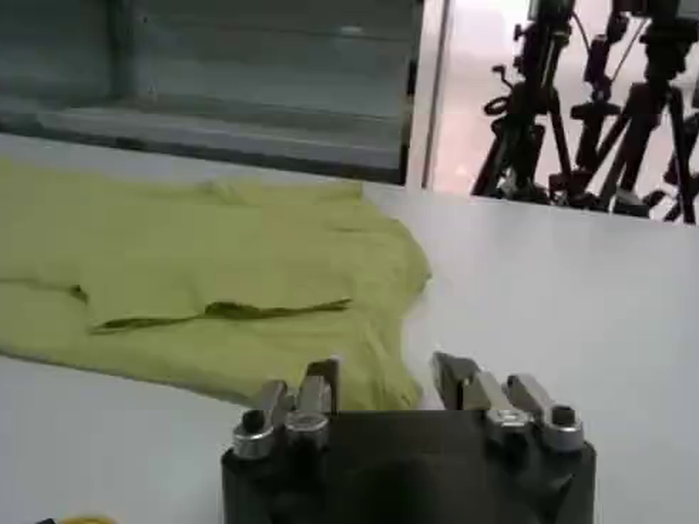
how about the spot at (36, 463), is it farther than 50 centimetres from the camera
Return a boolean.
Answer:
False
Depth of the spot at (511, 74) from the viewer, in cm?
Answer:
It's 104.9 centimetres away.
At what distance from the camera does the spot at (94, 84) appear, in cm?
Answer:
That's 137.1 centimetres.
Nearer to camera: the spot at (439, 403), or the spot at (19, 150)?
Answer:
The spot at (439, 403) sits closer.
